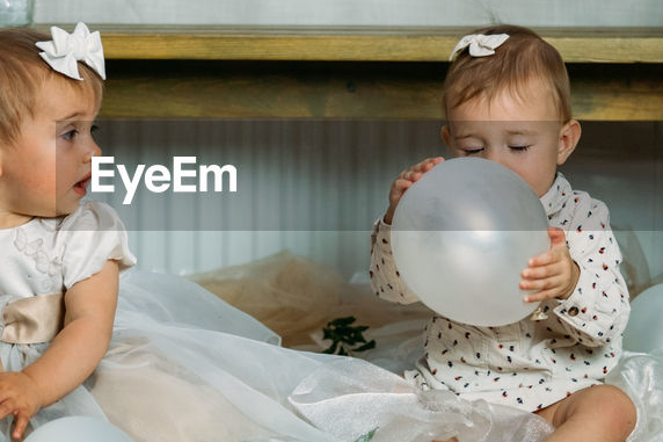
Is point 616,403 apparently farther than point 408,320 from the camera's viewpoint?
No

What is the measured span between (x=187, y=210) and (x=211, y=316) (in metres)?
0.80

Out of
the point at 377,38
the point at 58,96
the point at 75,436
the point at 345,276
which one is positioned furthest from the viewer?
the point at 345,276

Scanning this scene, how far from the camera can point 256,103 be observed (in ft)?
7.19

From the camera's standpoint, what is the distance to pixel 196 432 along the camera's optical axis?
1.48m

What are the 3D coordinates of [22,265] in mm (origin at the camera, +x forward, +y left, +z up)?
(1536, 357, -51)

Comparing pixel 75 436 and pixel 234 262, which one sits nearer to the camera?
pixel 75 436

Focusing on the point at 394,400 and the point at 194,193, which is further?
the point at 194,193

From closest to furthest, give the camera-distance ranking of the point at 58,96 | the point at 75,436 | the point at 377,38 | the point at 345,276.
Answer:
1. the point at 75,436
2. the point at 58,96
3. the point at 377,38
4. the point at 345,276

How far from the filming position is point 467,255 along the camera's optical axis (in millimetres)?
1422

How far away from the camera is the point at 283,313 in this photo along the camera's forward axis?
237 centimetres

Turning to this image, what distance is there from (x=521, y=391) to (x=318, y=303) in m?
0.77

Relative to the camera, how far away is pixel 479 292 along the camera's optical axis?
1.45m

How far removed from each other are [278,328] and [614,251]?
2.58 feet

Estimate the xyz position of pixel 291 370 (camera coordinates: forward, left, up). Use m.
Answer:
(1.73, 0.05, -0.19)

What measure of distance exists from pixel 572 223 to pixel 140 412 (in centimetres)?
61

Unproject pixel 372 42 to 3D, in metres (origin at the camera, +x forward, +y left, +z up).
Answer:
(2.07, -0.06, 0.28)

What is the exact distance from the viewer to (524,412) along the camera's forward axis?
5.45ft

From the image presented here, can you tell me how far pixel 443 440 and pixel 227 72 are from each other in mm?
813

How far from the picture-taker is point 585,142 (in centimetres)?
263

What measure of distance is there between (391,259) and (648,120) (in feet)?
2.32

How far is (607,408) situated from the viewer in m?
1.60

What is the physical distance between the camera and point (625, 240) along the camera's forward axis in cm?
255
